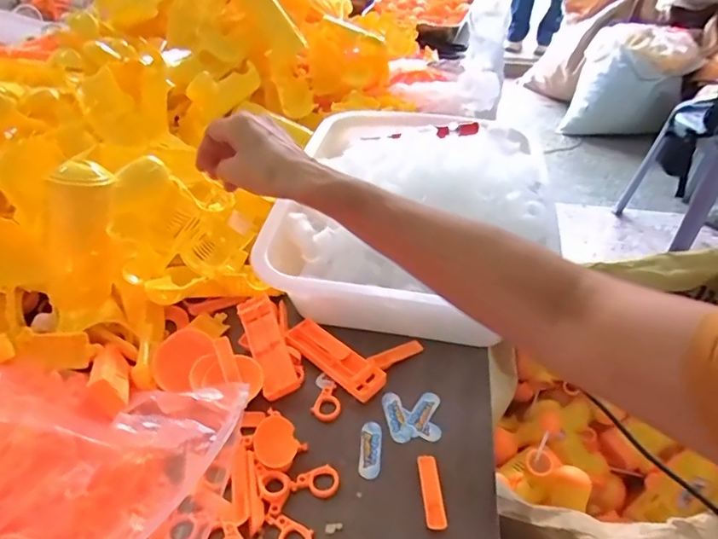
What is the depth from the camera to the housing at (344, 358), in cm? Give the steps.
Edge pixels: (289, 328), (417, 354)
Real size across the line of sight ≈ 13.1 cm
Size in the image = sqrt((417 - 289)^2 + (354 - 328)^2) = 131 px
Focal length ≈ 510 px
Distance = focal length * real size / size in the image = 510 * 13.1 / 131 = 51.0 cm
